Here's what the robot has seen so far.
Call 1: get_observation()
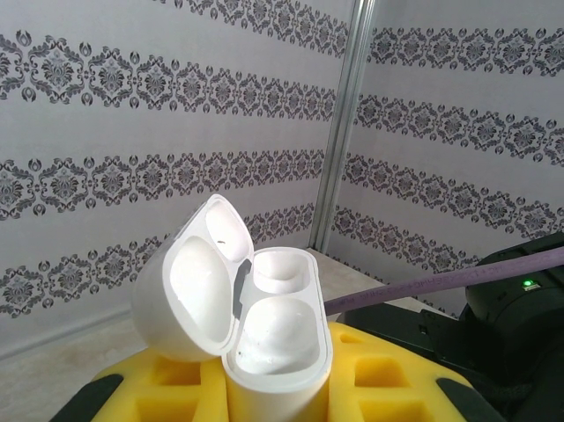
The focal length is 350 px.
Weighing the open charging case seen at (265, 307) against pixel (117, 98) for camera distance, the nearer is the open charging case seen at (265, 307).
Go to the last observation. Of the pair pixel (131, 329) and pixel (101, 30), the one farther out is pixel (131, 329).
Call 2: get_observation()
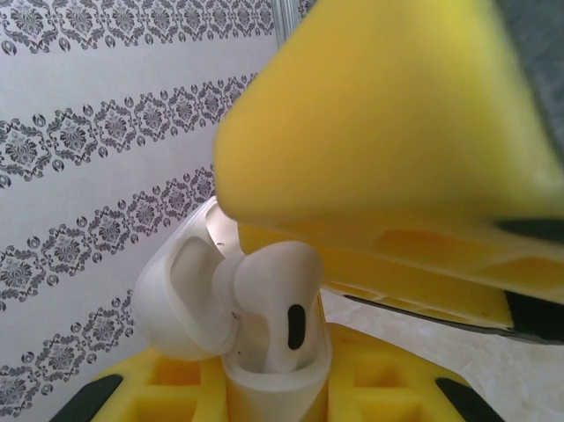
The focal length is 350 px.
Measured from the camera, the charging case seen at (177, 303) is 5.7 cm away.
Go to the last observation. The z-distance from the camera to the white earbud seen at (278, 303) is 6.3 cm.
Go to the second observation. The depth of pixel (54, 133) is 42.2 cm.
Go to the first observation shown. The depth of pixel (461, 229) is 67.9 cm.
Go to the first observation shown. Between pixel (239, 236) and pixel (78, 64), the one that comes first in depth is pixel (239, 236).
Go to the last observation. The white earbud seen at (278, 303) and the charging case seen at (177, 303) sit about 1.8 cm from each other.
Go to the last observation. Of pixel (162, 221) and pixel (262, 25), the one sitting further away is pixel (262, 25).
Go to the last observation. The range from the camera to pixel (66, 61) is 42.2 cm.
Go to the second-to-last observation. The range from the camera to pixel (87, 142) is 43.3 cm.
